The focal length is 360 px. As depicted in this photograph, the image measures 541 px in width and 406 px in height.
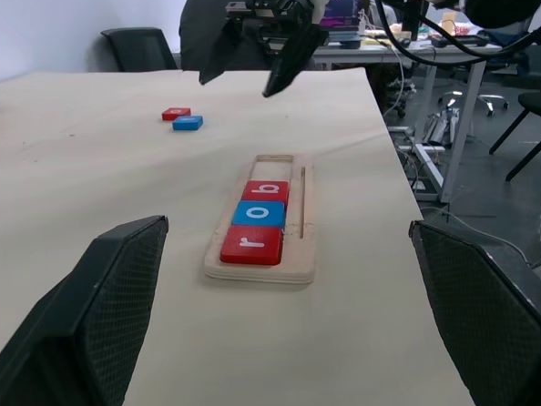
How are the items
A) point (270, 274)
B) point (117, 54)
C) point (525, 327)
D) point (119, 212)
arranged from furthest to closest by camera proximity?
1. point (117, 54)
2. point (119, 212)
3. point (270, 274)
4. point (525, 327)

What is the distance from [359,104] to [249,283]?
39.6cm

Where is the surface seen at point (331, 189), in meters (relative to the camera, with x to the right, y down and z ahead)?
(0.049, -0.010, 0.288)

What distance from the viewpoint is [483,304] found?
0.069 m

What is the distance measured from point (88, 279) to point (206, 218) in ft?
0.630

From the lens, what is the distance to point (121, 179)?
1.012ft

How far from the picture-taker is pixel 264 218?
22.2cm

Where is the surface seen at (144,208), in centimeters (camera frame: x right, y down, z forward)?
(-9.5, 0.5, 26.5)

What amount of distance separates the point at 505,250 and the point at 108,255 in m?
0.078

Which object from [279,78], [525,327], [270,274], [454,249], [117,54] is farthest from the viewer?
[117,54]

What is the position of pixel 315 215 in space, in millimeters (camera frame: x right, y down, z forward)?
(32, 9, 256)

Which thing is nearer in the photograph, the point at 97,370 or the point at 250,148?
the point at 97,370

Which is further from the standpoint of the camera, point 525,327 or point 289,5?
point 289,5

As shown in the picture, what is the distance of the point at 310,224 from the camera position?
0.226 m

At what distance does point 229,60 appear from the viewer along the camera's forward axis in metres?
0.378

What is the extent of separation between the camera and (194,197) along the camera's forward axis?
27.9 centimetres

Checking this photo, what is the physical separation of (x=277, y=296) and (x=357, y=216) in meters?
0.096

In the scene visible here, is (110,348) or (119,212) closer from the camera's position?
(110,348)

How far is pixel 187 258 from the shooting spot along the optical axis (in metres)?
0.216

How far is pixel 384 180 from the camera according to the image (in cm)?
30.0

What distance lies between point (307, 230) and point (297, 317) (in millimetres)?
61

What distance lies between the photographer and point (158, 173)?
0.319 meters

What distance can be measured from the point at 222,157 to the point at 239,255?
6.82 inches
